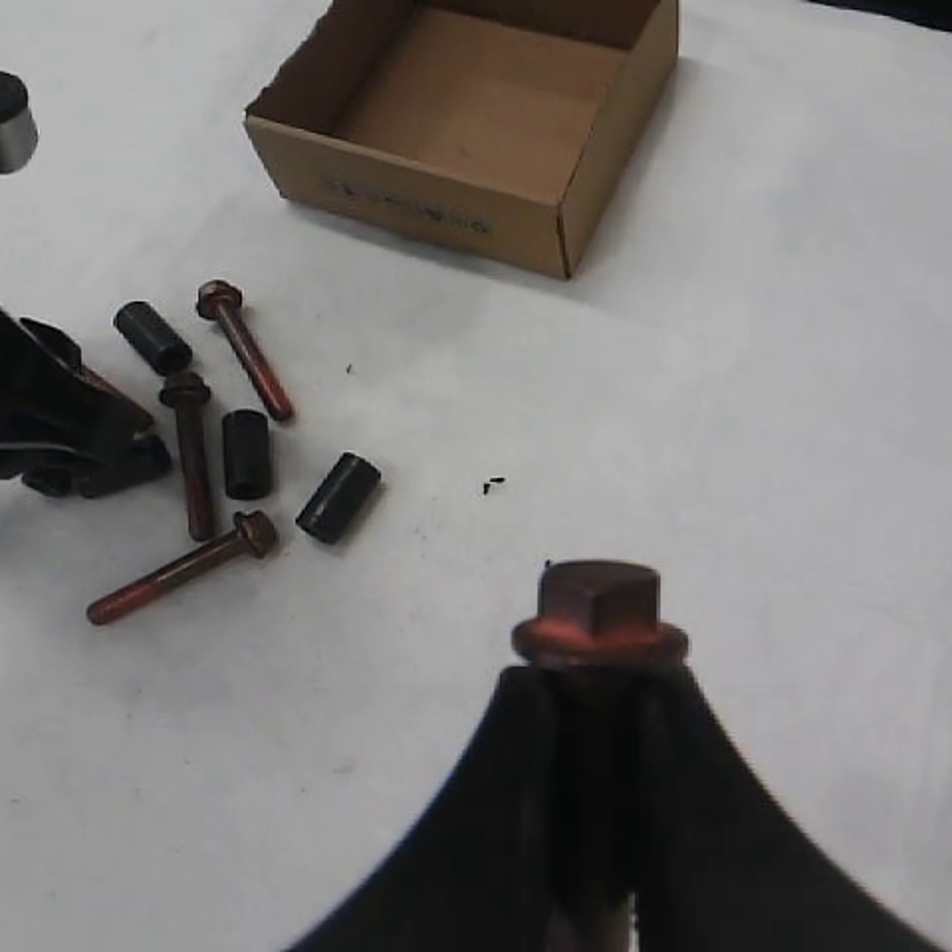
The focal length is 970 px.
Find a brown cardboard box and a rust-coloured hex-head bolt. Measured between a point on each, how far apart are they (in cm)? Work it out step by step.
Brown cardboard box: pixel (473, 127), depth ≈ 46.7 cm
Rust-coloured hex-head bolt: pixel (217, 296), depth ≈ 42.0 cm
Difference in the image plane ≈ 13.7 cm
Depth difference = 46.7 − 42.0 = 4.7 cm
Distance = √(difference in the image plane² + depth difference²) = √(13.7² + 4.7²) = 14.5 cm
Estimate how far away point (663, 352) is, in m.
0.407
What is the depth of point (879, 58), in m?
0.469
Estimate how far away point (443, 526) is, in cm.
37.9
